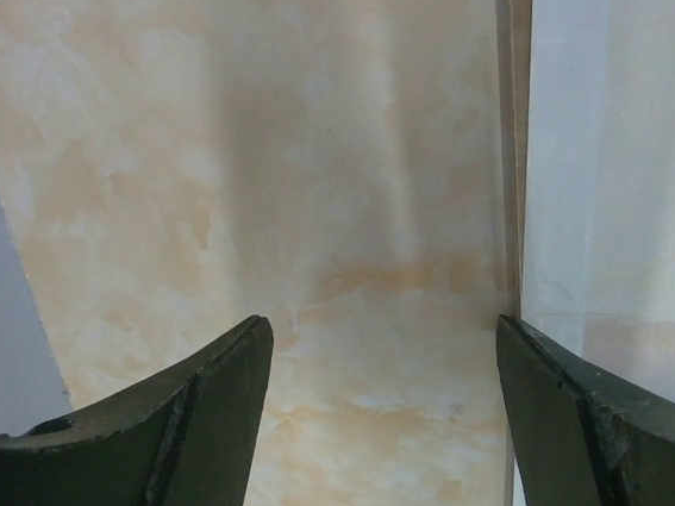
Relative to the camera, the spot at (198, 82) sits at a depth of 16 cm.
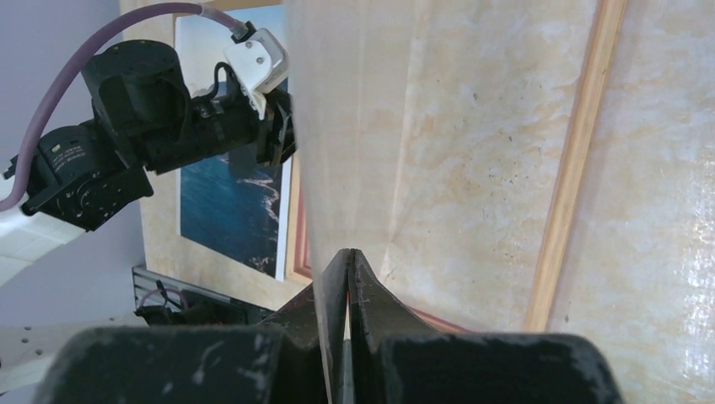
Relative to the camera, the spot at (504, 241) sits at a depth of 37 cm.
